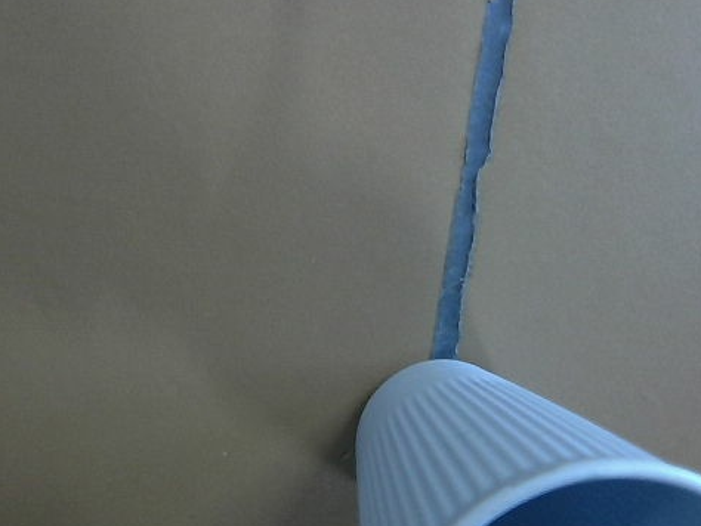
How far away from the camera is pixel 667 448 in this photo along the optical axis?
25.4cm

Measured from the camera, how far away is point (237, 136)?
0.722 ft

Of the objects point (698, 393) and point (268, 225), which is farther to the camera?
point (698, 393)

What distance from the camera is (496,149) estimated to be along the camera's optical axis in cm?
23.1

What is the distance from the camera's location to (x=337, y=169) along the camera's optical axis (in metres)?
0.226

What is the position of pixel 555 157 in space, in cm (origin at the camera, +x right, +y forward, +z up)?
(6.9, 23.5, 3.6)

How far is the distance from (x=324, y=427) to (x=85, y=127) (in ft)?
0.414

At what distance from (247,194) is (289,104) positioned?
32 mm

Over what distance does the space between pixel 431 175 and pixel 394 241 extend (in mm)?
25

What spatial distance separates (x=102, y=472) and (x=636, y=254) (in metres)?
0.196

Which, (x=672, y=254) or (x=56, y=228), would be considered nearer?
(x=56, y=228)

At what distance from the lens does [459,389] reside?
0.218 meters

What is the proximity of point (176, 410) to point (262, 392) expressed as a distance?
0.095 ft

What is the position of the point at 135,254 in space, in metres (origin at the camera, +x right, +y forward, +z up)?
(-0.070, 0.221, 0.003)

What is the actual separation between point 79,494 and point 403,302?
0.125m

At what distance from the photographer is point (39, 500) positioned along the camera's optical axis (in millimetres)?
227

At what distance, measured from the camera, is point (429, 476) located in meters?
0.184

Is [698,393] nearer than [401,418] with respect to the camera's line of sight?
No

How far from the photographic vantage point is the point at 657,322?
0.810ft

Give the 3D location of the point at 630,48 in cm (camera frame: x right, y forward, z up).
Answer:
(9.5, 23.3, 7.3)

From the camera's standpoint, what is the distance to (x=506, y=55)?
22.8cm
